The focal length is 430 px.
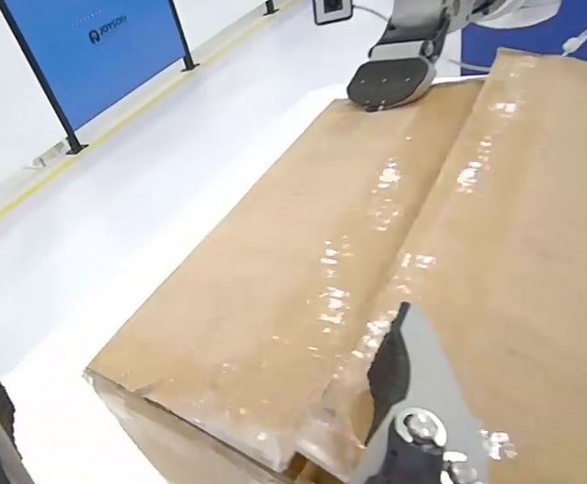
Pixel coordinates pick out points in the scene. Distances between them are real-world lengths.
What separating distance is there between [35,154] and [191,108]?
3.816ft

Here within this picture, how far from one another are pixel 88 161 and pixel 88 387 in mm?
2726

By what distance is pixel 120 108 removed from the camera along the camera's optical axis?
3458mm

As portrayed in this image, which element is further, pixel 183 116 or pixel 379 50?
pixel 183 116

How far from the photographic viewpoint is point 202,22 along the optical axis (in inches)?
153.58

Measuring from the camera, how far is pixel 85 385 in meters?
0.393

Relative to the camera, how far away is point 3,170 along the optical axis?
8.165ft

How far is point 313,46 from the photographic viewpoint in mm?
3547

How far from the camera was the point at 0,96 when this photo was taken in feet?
7.904

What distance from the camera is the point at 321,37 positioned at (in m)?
3.682

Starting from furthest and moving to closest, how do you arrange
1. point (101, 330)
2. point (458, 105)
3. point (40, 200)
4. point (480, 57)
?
1. point (40, 200)
2. point (480, 57)
3. point (101, 330)
4. point (458, 105)

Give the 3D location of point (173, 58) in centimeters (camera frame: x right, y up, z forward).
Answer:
(-101.5, 159.6, 368.4)

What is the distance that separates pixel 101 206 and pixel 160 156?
0.542m

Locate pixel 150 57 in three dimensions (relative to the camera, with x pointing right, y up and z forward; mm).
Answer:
(-1151, 1540, 3464)

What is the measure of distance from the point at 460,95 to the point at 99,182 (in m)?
2.462

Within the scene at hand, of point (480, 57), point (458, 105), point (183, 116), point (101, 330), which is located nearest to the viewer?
point (458, 105)

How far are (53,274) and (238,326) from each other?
191.2 cm

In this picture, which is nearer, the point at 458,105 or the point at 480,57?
the point at 458,105

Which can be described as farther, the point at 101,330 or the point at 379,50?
the point at 101,330

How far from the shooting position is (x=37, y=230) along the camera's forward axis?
213.1 centimetres

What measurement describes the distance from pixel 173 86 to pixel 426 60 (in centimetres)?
363.9

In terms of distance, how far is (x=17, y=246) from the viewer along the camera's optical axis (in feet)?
6.662

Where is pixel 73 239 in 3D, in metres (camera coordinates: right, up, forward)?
(-1.099, 0.027, 1.984)
